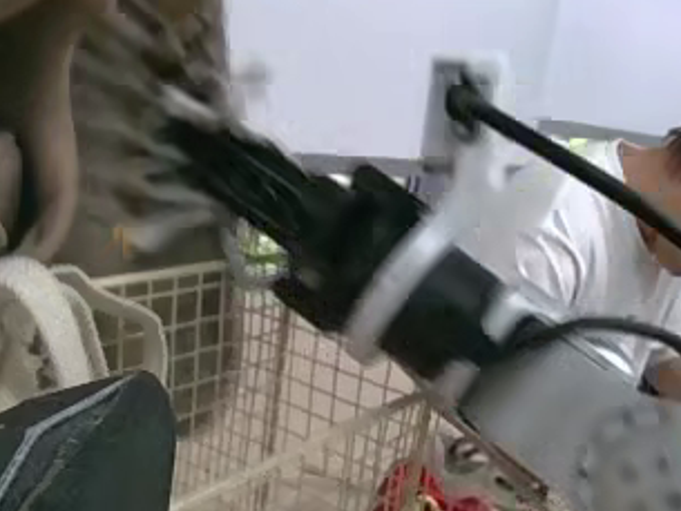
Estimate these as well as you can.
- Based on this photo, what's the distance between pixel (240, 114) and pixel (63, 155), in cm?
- 7.7 cm.
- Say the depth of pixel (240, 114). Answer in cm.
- 31.2 cm.
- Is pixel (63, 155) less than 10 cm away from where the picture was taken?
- No.
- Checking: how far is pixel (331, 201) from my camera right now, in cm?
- 30.7 cm.
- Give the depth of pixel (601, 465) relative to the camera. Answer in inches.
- 10.8 in.
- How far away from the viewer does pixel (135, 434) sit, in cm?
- 8.4 cm.
